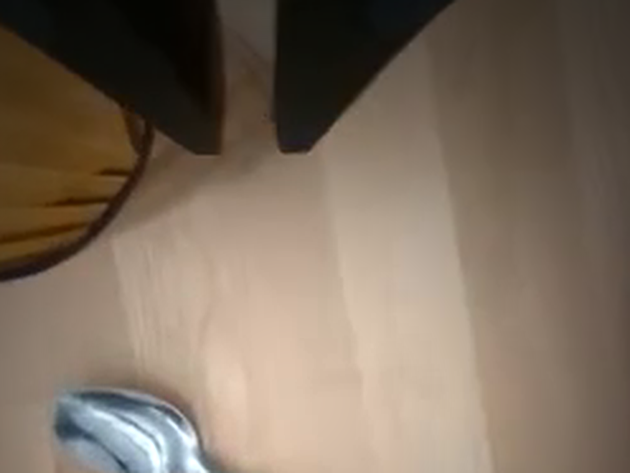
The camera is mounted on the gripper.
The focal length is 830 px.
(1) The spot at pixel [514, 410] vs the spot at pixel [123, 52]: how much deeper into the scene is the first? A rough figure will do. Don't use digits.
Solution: Twenty-three centimetres
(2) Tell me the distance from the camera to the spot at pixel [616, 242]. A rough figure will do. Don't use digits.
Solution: Twenty-nine centimetres
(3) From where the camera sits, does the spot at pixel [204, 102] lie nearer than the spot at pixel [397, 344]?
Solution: Yep
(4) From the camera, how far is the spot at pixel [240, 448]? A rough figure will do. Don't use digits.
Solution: Thirty-three centimetres
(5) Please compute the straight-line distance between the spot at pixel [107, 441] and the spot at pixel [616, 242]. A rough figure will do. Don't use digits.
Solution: Twenty-one centimetres
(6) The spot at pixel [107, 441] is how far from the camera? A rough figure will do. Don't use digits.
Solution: Thirty-two centimetres
